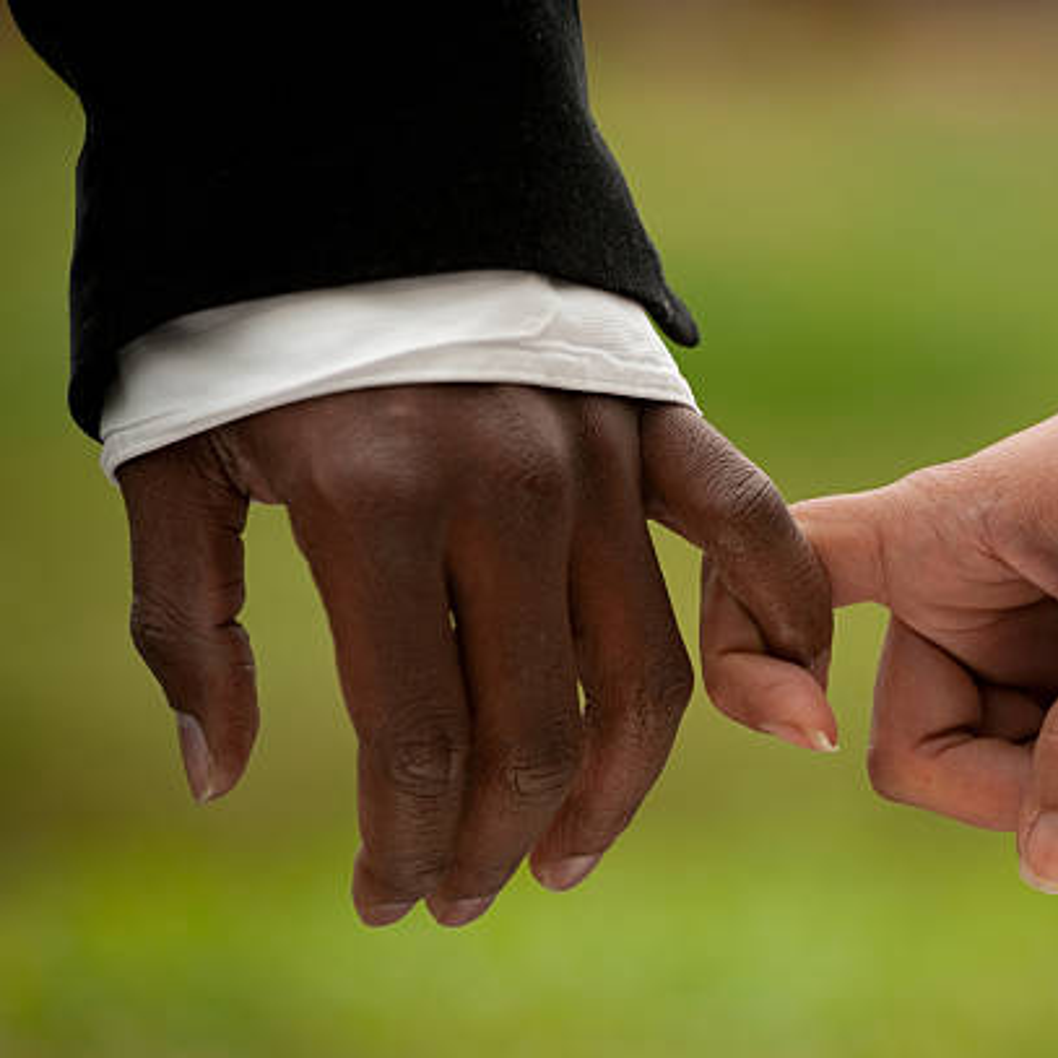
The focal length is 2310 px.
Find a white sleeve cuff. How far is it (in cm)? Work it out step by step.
Location: (380, 352)
Endpoints: (115, 383), (651, 326)
Span in the image = √((651 − 115)² + (383 − 326)²) = 539 px
Physical span ≈ 10.3 cm
Distance = focal length × physical span / span in the image = 2310 × 10.3 / 539 = 44.1 cm
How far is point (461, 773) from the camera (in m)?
0.447
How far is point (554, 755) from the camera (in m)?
0.451
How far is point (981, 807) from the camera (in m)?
0.515
